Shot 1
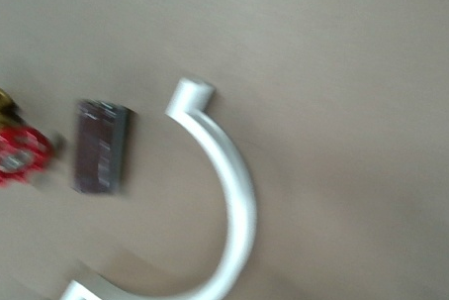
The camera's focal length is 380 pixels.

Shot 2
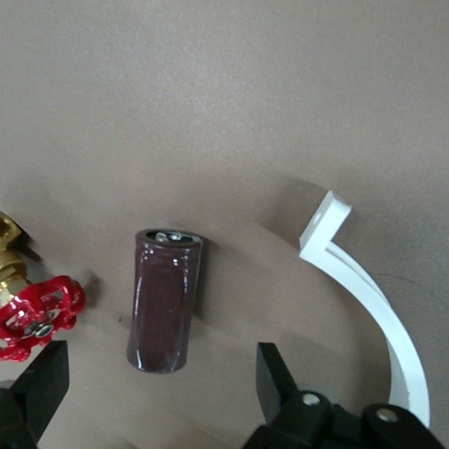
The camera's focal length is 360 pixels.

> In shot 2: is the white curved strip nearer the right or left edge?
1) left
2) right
2
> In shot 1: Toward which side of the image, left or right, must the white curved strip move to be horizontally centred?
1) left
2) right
2
